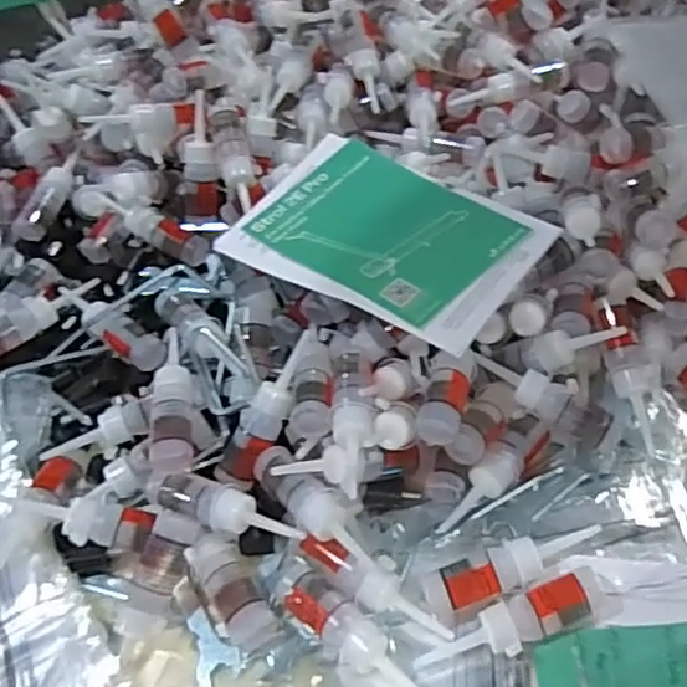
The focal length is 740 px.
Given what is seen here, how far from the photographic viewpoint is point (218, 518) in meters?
0.462

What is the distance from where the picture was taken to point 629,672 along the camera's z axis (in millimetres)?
389

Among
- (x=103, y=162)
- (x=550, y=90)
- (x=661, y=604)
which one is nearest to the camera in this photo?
(x=661, y=604)

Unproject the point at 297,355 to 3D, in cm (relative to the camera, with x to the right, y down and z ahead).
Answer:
(-2.9, 0.8, 49.3)

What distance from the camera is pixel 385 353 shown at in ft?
1.655

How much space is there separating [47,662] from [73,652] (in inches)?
0.59

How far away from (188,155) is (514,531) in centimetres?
40.0

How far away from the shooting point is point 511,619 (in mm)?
411

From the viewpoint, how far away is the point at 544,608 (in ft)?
1.349

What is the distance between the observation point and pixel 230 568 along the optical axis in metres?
0.460

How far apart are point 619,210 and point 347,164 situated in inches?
8.37

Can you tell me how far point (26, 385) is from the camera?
0.569 metres

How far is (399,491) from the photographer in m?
0.488

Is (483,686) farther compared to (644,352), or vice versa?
(644,352)

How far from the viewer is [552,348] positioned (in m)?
0.479

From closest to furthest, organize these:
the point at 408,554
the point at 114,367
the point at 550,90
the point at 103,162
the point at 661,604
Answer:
the point at 661,604
the point at 408,554
the point at 114,367
the point at 550,90
the point at 103,162

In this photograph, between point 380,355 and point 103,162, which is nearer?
point 380,355

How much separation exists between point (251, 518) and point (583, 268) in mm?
275

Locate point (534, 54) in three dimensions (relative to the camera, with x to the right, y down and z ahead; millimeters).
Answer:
(173, -262, 643)

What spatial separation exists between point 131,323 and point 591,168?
36.9 cm

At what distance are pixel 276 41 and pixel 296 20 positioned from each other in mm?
27

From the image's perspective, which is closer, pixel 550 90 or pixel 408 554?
pixel 408 554

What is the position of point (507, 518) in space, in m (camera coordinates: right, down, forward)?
(0.103, 0.108, 0.464)
